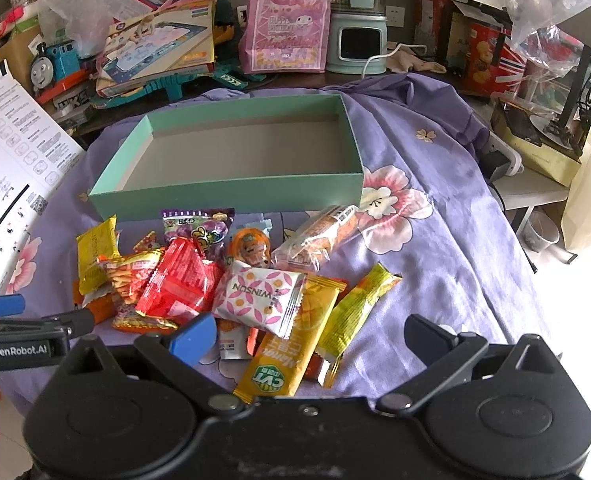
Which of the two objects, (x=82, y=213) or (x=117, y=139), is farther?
(x=117, y=139)

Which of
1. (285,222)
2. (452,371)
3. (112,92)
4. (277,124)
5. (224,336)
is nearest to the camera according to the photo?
(452,371)

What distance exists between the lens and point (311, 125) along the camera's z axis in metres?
0.505

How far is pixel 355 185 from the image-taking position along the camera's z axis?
1.112 ft

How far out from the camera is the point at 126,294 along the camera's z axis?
0.765 ft

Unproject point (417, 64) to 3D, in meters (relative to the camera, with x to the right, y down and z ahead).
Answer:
(0.352, -0.520, 0.699)

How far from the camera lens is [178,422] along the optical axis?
46 mm

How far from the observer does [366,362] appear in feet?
0.793

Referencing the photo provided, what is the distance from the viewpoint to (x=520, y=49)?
17.11 inches

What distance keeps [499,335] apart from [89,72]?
3.611ft

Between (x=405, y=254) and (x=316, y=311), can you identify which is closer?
(x=316, y=311)

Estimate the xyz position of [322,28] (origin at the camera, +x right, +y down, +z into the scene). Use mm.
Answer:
(59, -520, 582)

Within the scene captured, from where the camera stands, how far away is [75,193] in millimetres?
438

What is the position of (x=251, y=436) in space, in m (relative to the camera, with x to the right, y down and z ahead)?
(-0.009, 0.037, 0.046)

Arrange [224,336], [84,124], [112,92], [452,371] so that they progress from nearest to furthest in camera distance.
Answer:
[452,371] → [224,336] → [112,92] → [84,124]

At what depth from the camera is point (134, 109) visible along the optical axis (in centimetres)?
63.6

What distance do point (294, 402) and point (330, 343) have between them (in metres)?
0.193

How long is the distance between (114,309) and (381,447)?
1.080 feet

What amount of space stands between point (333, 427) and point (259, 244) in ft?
0.781

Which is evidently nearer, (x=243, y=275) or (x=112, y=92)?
(x=243, y=275)

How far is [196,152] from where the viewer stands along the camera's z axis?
0.474 metres

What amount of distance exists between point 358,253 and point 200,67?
582 millimetres

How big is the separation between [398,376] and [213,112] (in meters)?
0.509
